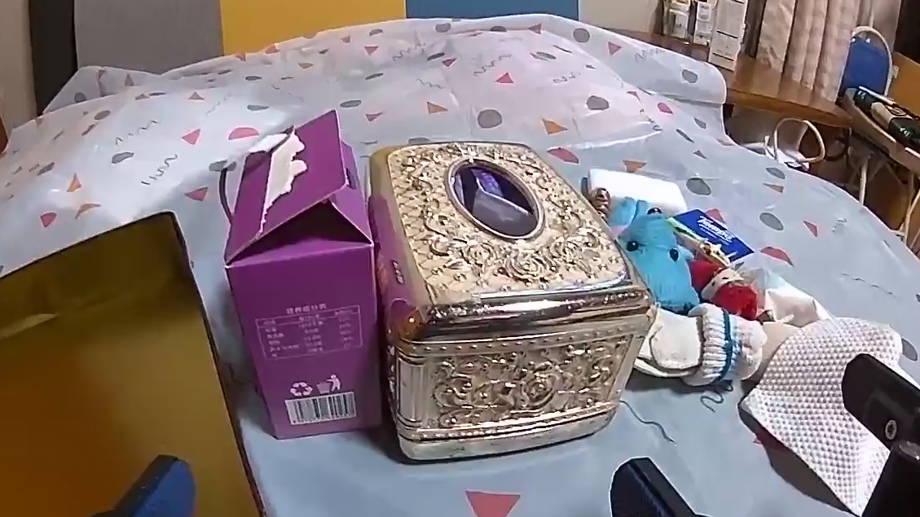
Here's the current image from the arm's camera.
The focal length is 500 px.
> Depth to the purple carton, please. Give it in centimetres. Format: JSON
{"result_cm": 19.7}
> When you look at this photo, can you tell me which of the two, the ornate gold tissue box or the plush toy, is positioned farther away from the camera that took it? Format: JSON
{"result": "plush toy"}
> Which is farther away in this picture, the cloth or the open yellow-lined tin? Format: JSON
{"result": "open yellow-lined tin"}
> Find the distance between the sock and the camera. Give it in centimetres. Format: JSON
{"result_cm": 25.9}
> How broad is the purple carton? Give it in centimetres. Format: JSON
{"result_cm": 6.0}
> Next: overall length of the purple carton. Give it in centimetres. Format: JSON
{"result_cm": 15.2}
